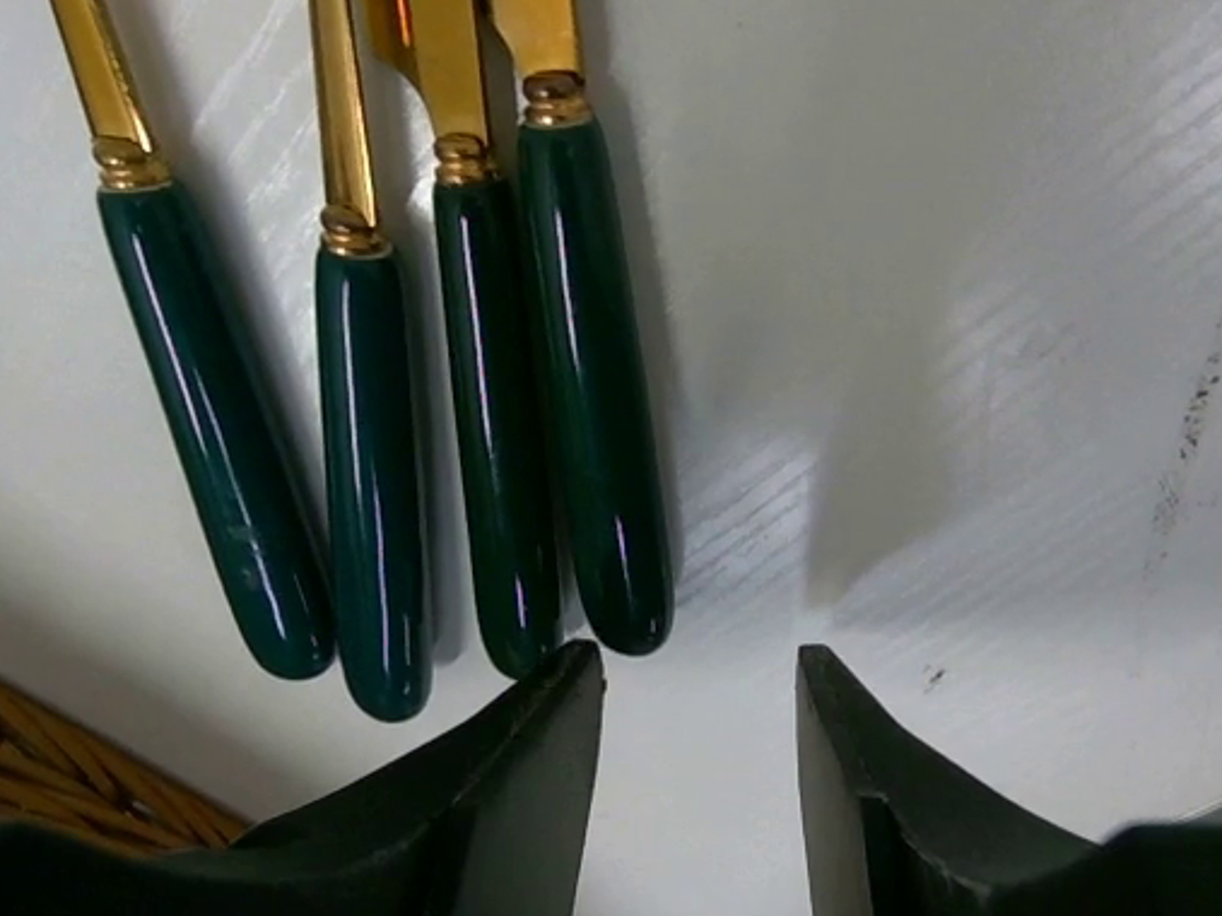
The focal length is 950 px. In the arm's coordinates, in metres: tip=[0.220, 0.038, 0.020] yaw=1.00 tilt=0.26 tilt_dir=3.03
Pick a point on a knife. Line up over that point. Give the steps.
Knife: pixel (198, 345)
Going straight down, the gripper lands at: (705, 617)
Offset right in the picture: about -0.066 m
Offset up in the picture: about 0.051 m
Picture right, in the arm's axes = (cos(yaw), sin(yaw)) = (cos(1.00), sin(1.00)) = (0.540, 0.841)
Picture up, in the arm's axes = (-sin(yaw), cos(yaw)) = (-0.841, 0.540)
Move = offset right * picture right + offset up * picture up = -0.066 * (0.540, 0.841) + 0.051 * (-0.841, 0.540) = (-0.079, -0.028) m
Goal = tip + move = (0.220, 0.038) + (-0.079, -0.028) = (0.141, 0.010) m
Distance to move = sqrt((-0.079)^2 + (-0.028)^2) = 0.084 m
Lined up before the move (within 0.02 m)? 0.084 >= 0.02, so no
